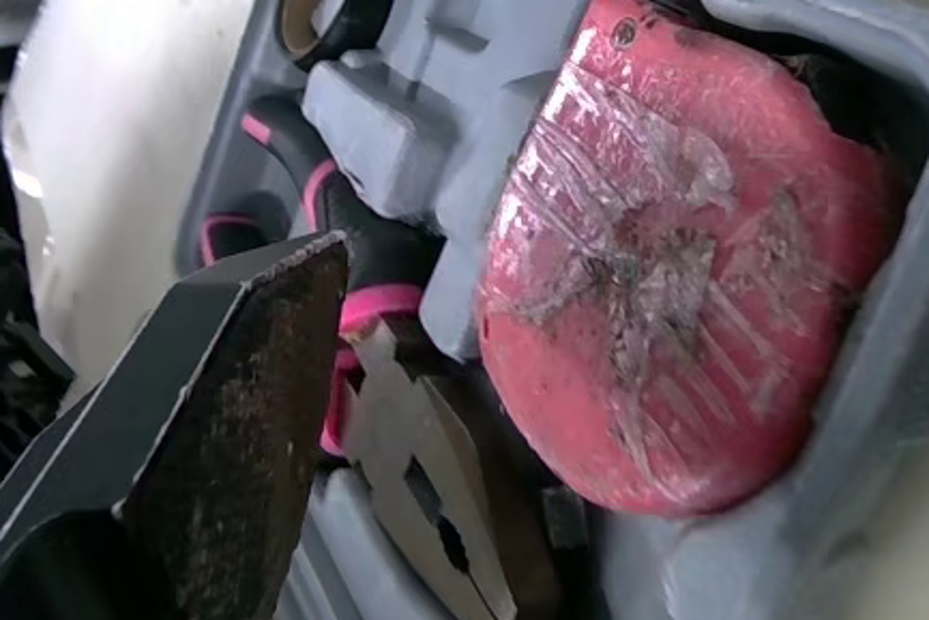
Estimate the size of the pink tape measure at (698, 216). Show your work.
Physical size: about 5.4 cm
Endpoints: (573, 485), (772, 58)
Apparent size = sqrt((772 - 573)^2 + (485 - 58)^2) = 471 px
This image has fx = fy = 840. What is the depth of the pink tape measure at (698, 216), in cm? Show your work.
Depth = focal length * physical size / apparent size = 840 * 5.4 / 471 = 9.6 cm
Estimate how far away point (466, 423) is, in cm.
12.0
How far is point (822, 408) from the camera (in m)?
0.08
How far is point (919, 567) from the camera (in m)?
0.09
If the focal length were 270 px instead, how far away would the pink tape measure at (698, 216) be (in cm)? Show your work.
Depth = focal length * physical size / apparent size = 270 * 5.4 / 471 = 3.1 cm
